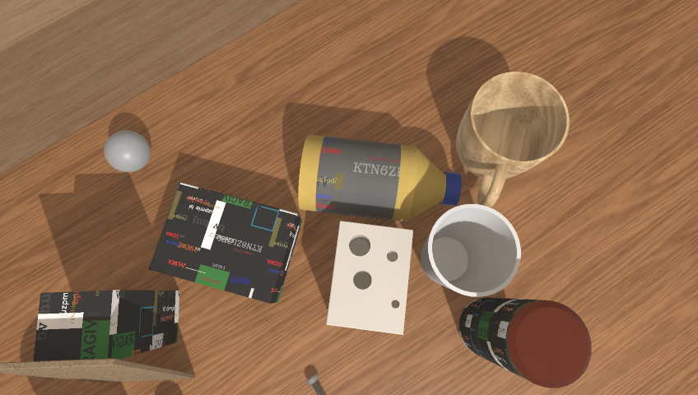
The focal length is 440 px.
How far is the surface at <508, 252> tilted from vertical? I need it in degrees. 6 degrees
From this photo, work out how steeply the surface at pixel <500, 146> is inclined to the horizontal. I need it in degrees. 0 degrees
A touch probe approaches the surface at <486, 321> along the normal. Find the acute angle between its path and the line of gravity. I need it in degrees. 90 degrees
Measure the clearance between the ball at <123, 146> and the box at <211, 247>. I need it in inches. 2.0 inches
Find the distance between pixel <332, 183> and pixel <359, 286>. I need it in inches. 3.5 inches
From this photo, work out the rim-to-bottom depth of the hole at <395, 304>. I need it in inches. 0.4 inches
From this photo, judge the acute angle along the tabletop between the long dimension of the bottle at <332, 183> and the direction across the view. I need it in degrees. 7 degrees
